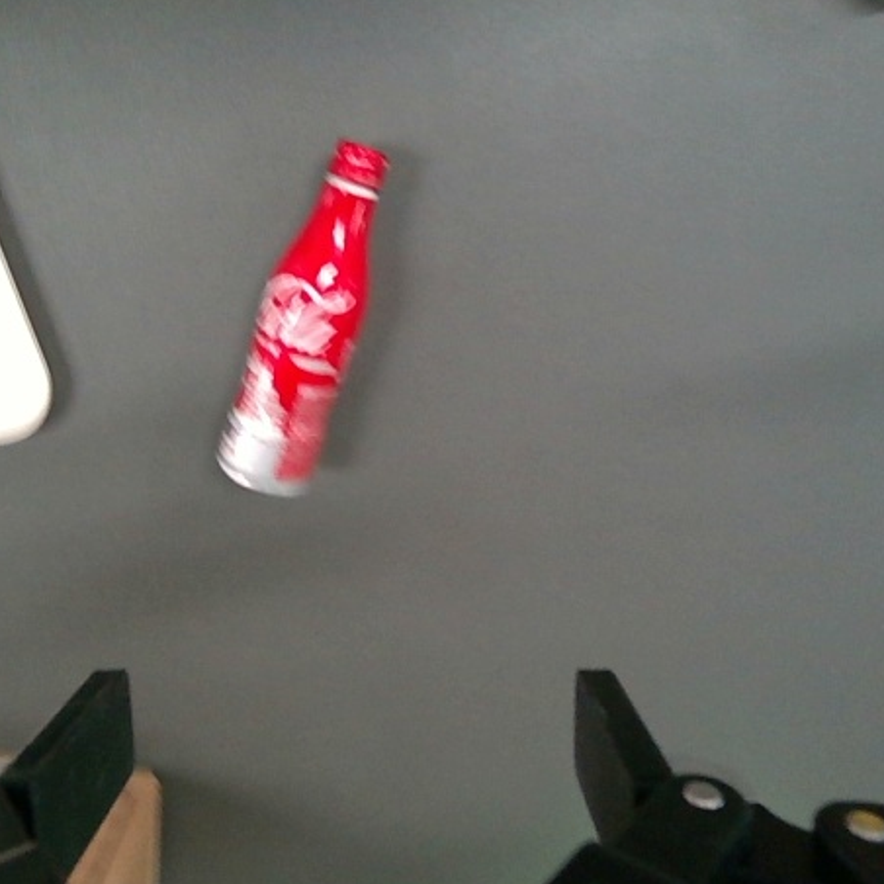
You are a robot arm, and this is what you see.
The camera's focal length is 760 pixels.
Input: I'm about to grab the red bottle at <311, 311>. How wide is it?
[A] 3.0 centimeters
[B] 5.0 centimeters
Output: [B]
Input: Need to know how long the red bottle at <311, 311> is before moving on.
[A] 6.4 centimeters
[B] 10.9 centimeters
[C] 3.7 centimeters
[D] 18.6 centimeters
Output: [D]
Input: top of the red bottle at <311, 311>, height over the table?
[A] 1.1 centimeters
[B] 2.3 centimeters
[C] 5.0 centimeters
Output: [C]
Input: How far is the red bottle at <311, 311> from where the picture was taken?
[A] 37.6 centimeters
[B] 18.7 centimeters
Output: [A]
